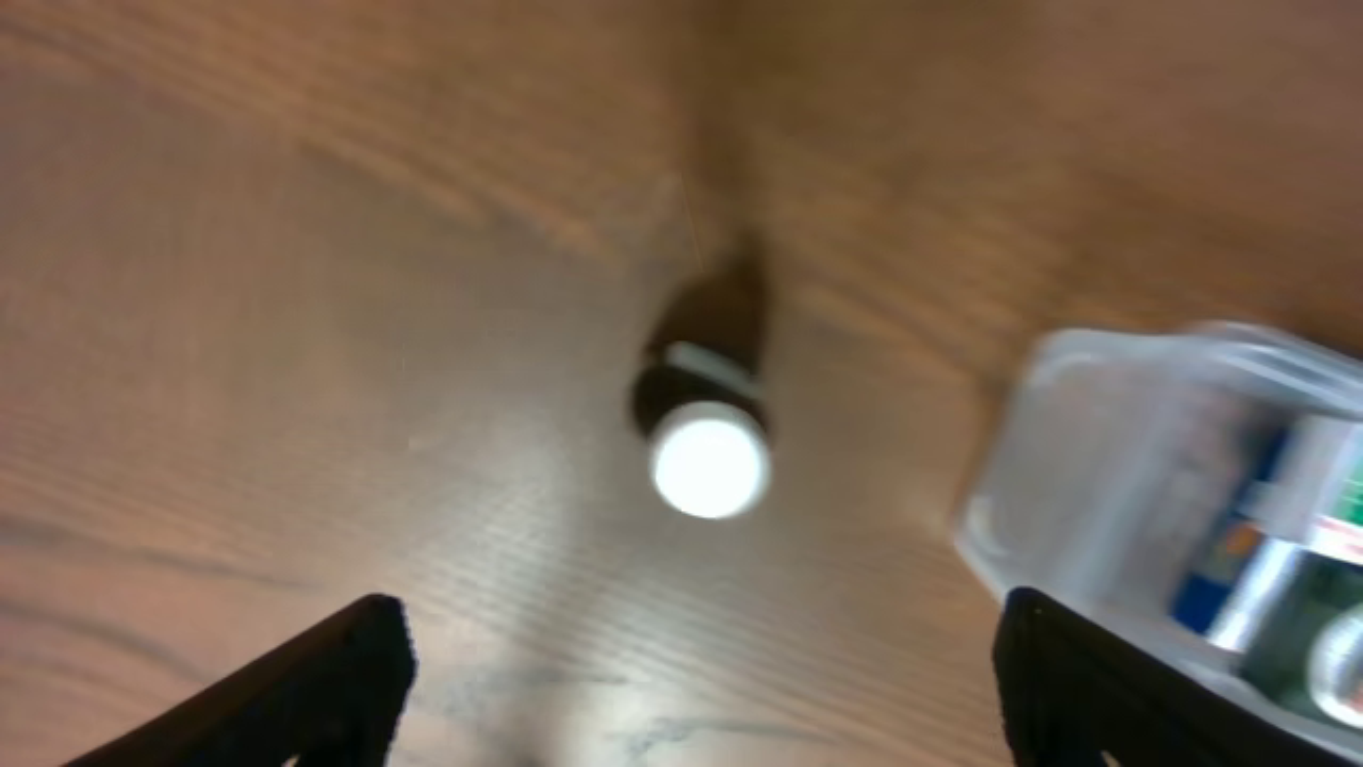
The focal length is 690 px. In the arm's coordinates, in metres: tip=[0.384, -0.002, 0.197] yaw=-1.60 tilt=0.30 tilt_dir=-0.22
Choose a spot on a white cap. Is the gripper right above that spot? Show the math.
White cap: pixel (708, 461)
Going straight down, the gripper lands at: (662, 448)
Offset right in the picture: about 0.012 m
Offset up in the picture: about -0.004 m
Picture right, in the arm's axes = (cos(yaw), sin(yaw)) = (cos(-1.60), sin(-1.60)) = (-0.029, -1.000)
Picture up, in the arm's axes = (-sin(yaw), cos(yaw)) = (1.000, -0.029)
Move = offset right * picture right + offset up * picture up = 0.012 * (-0.029, -1.000) + (-0.004) * (1.000, -0.029) = (-0.004, -0.012) m
New position = tip + move = (0.384, -0.002) + (-0.004, -0.012) = (0.380, -0.014) m
Length of the move = sqrt((-0.004)^2 + (-0.012)^2) = 0.013 m
Lined up (within 0.02 m)? 0.013 < 0.02, so yes
